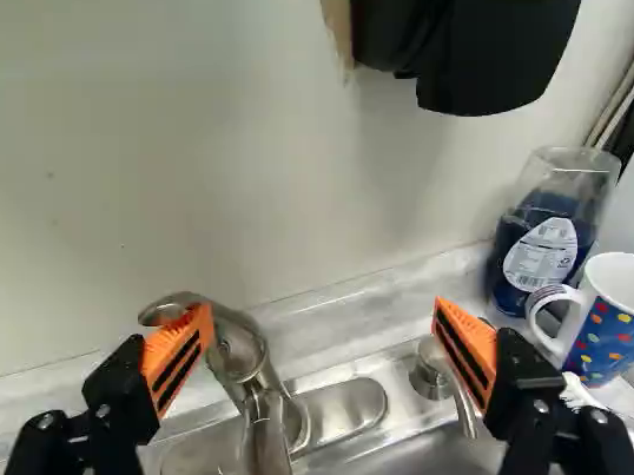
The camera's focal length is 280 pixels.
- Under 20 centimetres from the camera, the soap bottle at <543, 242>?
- No
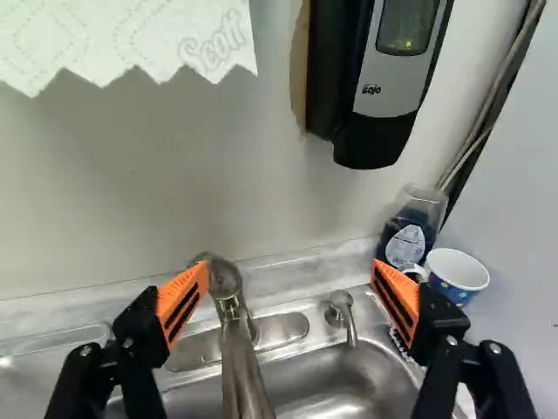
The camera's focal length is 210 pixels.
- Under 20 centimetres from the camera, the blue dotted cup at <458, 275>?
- No
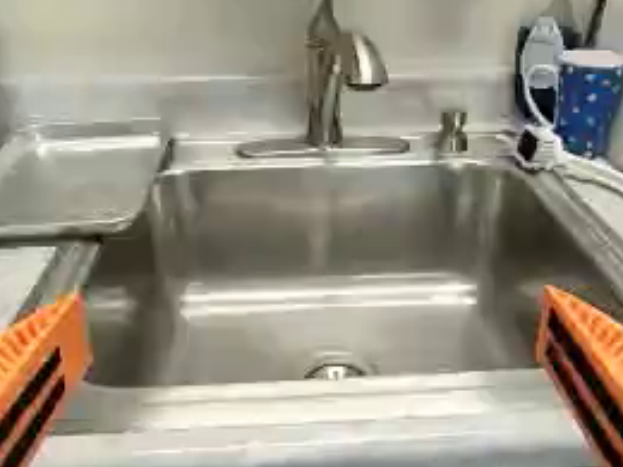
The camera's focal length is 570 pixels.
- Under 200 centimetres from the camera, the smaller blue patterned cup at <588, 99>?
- Yes
